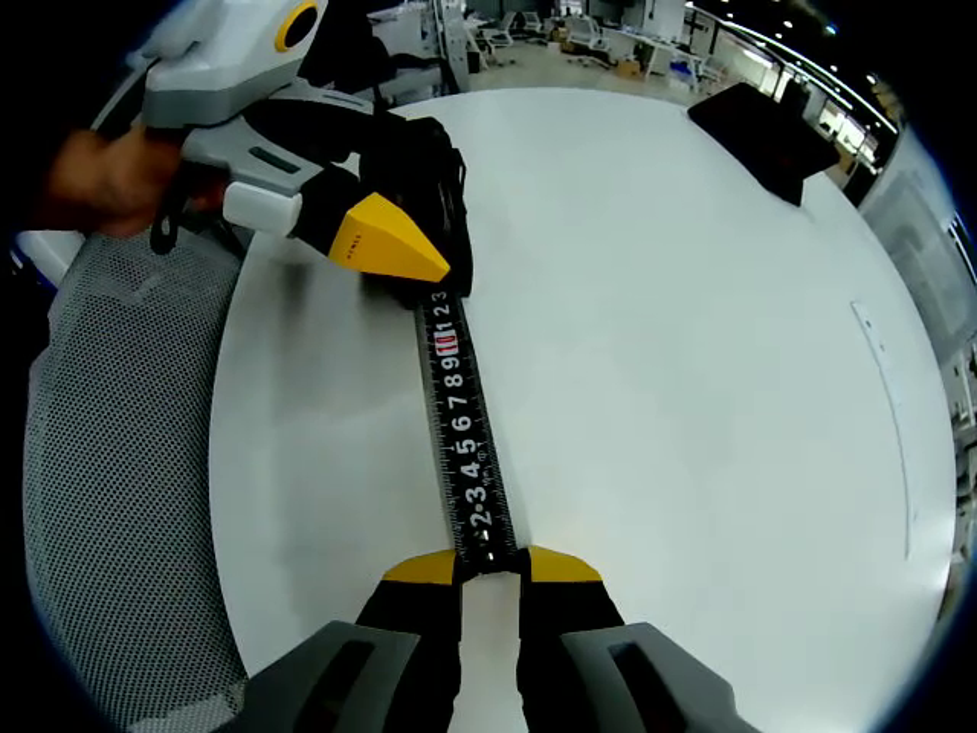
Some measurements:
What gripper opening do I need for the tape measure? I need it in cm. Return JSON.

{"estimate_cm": 2.3}

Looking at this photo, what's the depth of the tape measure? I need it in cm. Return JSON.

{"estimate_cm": 12.0}

